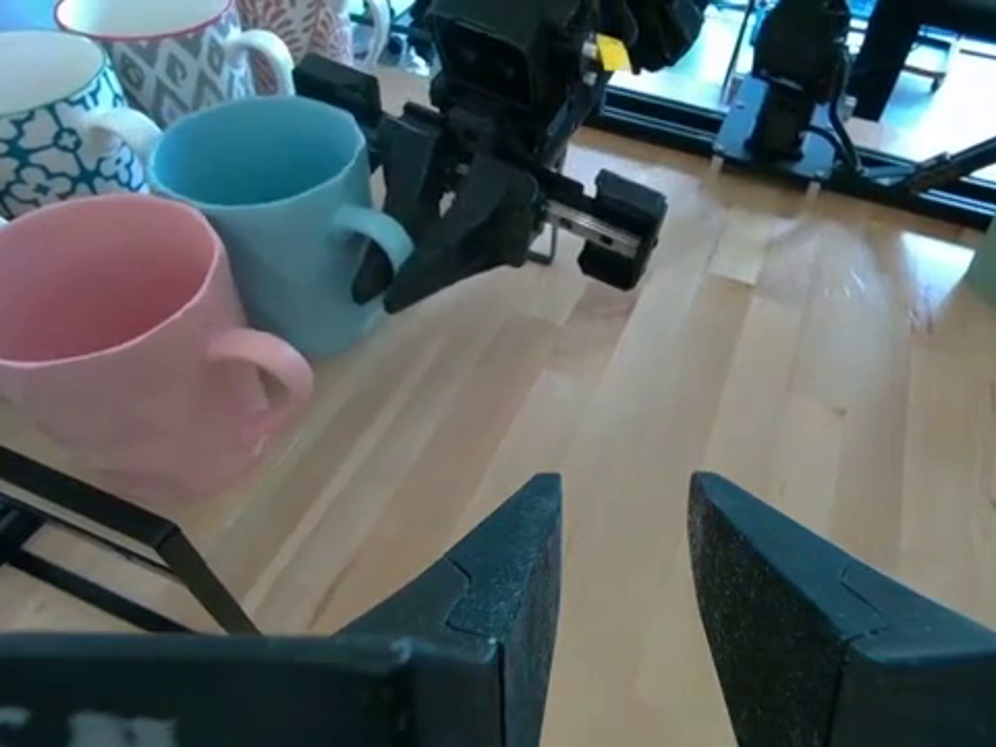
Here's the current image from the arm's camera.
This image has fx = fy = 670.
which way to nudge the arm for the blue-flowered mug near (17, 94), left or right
left
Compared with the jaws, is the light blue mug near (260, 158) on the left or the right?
left
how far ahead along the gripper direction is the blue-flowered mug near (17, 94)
about 21.1 cm
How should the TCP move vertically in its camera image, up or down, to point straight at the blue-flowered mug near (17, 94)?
up
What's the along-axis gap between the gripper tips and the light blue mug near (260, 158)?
about 21.3 cm
